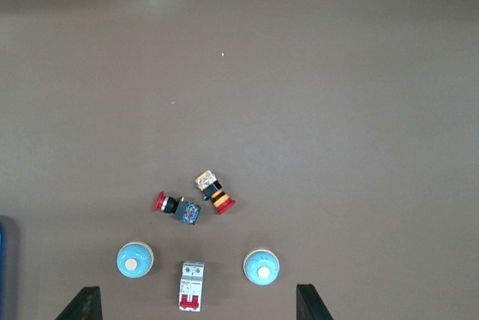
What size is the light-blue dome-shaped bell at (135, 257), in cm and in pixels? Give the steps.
True span: about 6.0 cm
Edges: (135, 242), (135, 277)
Apparent span = 277 - 242 = 35 px
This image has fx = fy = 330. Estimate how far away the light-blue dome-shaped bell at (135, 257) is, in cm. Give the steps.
Distance = focal length * true span / apparent span = 330 * 6.0 / 35 = 56.6 cm
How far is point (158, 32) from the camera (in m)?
0.61
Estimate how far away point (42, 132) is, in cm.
60.9
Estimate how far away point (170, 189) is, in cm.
60.8
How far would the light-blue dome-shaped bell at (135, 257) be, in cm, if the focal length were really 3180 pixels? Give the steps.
Distance = focal length * true span / apparent span = 3180 * 6.0 / 35 = 545.1 cm
